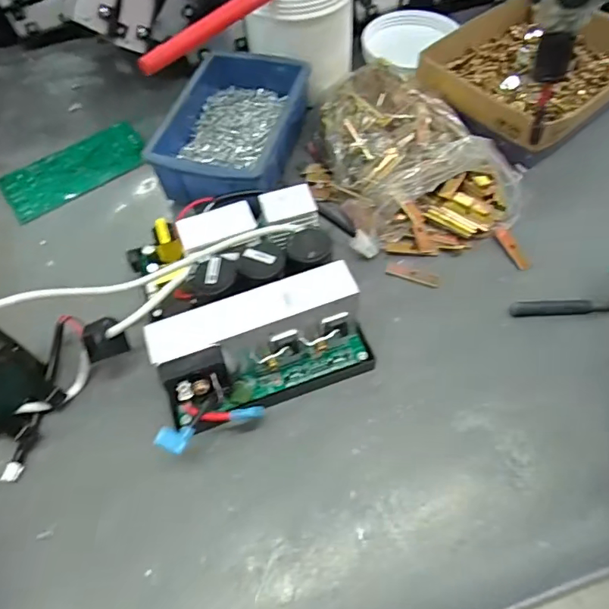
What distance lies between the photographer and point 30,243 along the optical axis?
1.261 ft

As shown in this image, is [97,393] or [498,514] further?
[97,393]

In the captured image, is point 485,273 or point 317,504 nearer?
point 317,504

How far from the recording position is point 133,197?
0.41 meters

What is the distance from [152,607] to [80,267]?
244 mm

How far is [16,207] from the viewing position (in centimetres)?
40.4

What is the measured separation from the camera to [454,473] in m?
0.28

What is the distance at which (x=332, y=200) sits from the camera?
15.55 inches

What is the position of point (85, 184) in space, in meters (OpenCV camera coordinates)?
(-0.187, -0.102, 0.417)

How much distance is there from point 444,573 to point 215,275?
20.5 cm

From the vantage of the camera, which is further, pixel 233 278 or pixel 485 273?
pixel 485 273

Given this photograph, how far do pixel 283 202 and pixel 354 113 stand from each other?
4.58 inches

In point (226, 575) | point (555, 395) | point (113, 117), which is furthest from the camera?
point (113, 117)

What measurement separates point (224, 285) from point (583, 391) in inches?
8.87

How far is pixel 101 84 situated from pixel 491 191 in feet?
1.30

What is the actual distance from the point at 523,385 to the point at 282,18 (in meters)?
0.33

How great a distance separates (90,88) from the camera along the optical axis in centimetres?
49.7

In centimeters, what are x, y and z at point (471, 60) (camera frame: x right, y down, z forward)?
(15.4, -22.6, 45.2)

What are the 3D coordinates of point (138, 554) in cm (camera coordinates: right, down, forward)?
(-9.0, 13.7, 26.7)

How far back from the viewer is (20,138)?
45.8 cm

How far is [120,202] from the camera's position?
412 millimetres

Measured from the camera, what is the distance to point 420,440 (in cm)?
29.0

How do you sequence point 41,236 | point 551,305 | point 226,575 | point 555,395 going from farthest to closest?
point 41,236 > point 551,305 > point 555,395 > point 226,575
